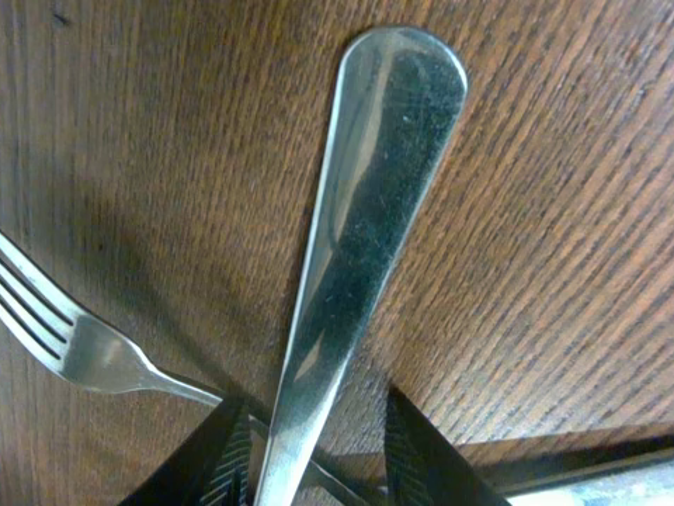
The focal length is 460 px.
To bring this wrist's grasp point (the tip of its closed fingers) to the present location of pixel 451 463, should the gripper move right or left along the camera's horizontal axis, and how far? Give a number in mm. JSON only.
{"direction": "right", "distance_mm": 22}

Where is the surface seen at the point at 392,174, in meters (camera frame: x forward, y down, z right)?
(0.073, -0.012, 0.009)

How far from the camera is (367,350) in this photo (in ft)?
0.300

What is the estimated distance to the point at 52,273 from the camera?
0.355 ft

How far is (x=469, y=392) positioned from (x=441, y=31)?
0.210 feet

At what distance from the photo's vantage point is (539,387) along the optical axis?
0.084 meters

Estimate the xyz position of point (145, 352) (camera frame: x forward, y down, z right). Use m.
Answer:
(0.111, 0.025, -0.048)

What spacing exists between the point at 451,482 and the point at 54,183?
0.096 meters

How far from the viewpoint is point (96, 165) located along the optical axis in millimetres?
90

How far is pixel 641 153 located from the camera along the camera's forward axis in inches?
2.52

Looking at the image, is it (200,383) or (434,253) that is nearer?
(434,253)

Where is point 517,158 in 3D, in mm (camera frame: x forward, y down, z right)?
(68, -14, 26)

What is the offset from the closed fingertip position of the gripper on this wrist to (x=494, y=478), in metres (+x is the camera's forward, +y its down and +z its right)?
(0.003, 0.013, 0.039)

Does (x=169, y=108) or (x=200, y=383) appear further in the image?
(x=200, y=383)

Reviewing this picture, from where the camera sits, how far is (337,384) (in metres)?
0.097

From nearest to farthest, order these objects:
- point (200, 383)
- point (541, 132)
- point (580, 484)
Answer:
point (541, 132), point (580, 484), point (200, 383)

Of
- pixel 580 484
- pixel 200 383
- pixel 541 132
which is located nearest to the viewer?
pixel 541 132

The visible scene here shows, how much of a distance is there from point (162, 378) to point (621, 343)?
0.319 feet

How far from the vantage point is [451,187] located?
0.073 metres

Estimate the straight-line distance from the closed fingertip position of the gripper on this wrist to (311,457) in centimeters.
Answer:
2.1

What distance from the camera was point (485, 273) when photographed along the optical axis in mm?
78

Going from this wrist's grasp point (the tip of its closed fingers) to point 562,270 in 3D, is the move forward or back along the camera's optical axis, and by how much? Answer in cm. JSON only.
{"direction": "back", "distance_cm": 2.1}

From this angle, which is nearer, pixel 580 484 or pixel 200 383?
pixel 580 484

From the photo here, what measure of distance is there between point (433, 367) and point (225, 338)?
0.045 meters

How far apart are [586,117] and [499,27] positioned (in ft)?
0.056

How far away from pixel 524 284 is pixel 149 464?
0.119 metres

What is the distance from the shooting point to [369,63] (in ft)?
0.216
